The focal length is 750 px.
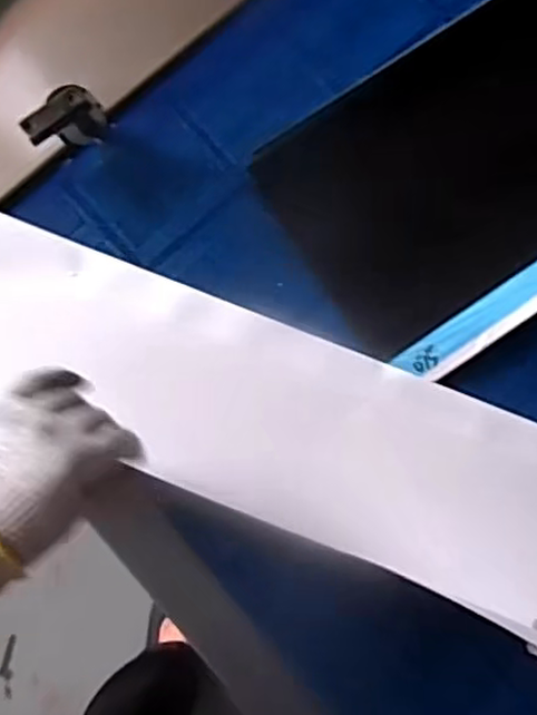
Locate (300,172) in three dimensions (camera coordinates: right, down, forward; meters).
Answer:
(0.023, -0.134, 0.535)

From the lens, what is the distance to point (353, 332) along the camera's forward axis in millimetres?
540

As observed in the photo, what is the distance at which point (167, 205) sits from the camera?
54.9 centimetres

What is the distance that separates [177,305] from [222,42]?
0.20 metres

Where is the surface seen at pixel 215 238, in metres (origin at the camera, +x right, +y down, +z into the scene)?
(-0.039, -0.088, 0.549)

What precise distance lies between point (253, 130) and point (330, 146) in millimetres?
62

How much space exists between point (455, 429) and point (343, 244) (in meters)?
0.15

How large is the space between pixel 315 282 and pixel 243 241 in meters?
0.06

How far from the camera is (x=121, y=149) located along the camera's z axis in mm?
549

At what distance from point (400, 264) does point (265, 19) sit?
213 millimetres

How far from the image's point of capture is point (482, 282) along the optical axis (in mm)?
542

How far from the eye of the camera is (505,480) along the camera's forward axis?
53.9cm

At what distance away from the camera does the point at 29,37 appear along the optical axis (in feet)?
1.93

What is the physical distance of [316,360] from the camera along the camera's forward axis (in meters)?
0.53

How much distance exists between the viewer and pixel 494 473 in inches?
21.19

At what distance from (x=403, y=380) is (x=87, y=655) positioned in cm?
89.0

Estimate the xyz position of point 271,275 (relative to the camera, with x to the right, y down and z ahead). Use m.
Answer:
(0.002, -0.061, 0.544)

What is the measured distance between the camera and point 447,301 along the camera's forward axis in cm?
54.2
